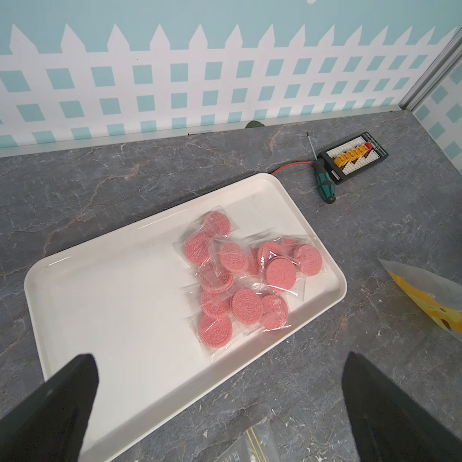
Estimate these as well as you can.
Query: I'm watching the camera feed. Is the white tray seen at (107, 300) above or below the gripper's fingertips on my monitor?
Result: Above.
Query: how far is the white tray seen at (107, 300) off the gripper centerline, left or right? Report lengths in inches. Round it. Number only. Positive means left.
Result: 6
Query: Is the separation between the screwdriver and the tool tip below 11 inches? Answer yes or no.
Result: No.
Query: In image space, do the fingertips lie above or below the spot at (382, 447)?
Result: Above.
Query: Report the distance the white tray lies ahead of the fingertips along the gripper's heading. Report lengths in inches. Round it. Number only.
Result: 8
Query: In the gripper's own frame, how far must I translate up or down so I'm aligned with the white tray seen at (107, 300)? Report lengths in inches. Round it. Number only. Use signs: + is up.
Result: -6
